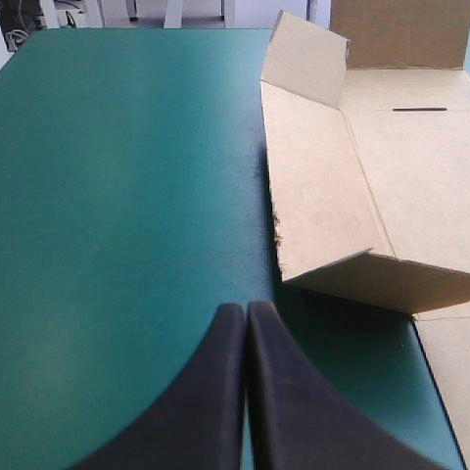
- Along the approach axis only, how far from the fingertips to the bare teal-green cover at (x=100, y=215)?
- About 28.3 centimeters
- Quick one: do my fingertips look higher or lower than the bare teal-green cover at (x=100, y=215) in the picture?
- Lower
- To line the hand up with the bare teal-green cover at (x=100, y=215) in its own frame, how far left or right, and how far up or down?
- 11.9 centimeters to the left, 7.8 centimeters down
